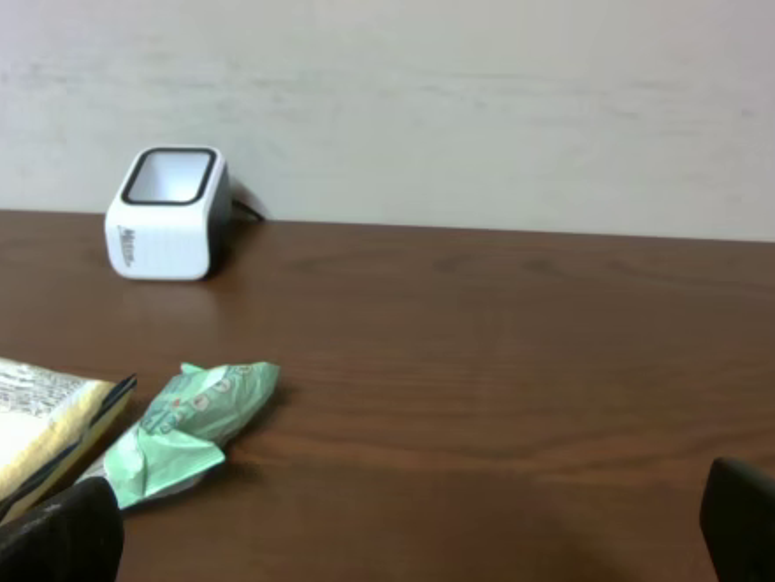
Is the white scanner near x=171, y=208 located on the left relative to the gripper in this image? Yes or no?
Yes

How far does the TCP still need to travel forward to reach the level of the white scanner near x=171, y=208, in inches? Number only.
15.3

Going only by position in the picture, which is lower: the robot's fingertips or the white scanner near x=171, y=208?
The robot's fingertips

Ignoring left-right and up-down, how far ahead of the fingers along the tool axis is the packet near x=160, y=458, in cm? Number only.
14.1

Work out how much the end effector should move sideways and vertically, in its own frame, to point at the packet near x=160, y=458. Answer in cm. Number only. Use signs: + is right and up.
(-11.2, -10.0)

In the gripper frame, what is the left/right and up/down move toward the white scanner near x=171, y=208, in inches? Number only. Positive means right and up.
(-7.5, -1.7)

